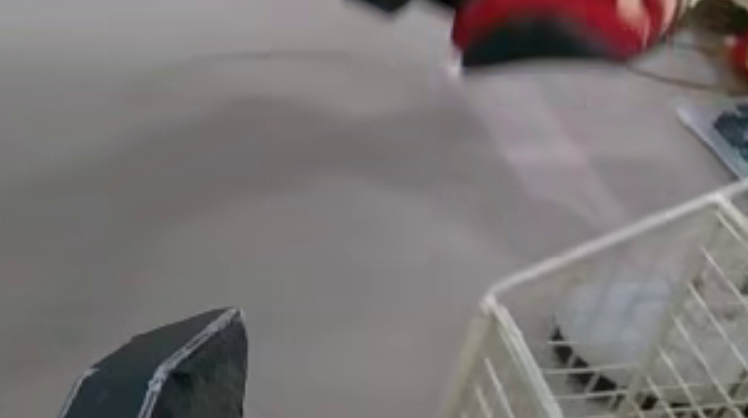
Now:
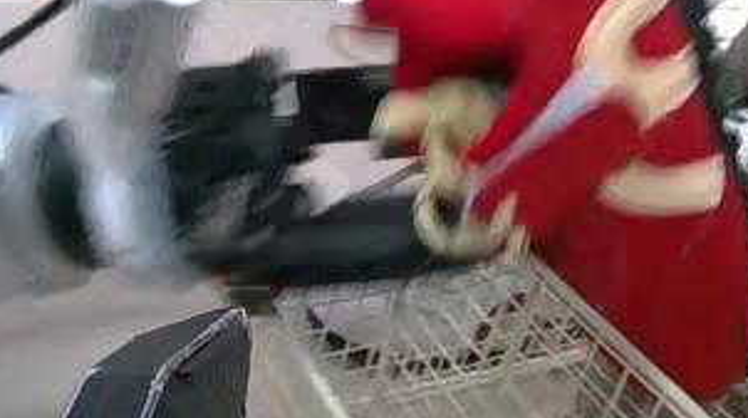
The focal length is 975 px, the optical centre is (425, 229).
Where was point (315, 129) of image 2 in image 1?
moved
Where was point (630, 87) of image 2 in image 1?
moved
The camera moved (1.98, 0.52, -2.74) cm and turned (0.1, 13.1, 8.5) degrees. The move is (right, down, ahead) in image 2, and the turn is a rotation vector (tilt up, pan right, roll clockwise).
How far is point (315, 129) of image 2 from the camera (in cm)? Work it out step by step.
Same point in image 1: it moved, so can't triangulate
Depth by eye ≈ 29.5 cm
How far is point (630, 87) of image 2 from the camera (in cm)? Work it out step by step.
Same point in image 1: it moved, so can't triangulate
Depth by eye ≈ 21.9 cm
